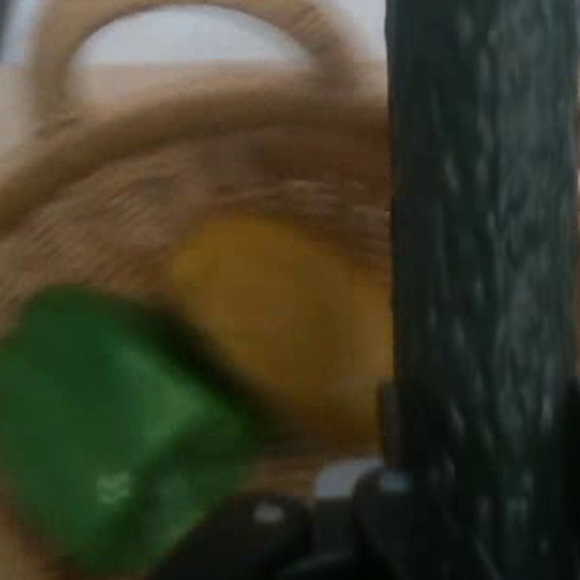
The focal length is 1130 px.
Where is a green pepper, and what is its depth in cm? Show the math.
Pixel: (116, 442)
Endpoints: (16, 503), (183, 347)
Span in pixels = √((183 − 16)² + (503 − 347)²) = 229 px
True span ≈ 7.4 cm
Distance from the camera = focal length × true span / span in pixels = 1130 × 7.4 / 229 = 36.5 cm
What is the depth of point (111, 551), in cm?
36.0
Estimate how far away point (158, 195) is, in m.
0.391
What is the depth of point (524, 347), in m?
0.166
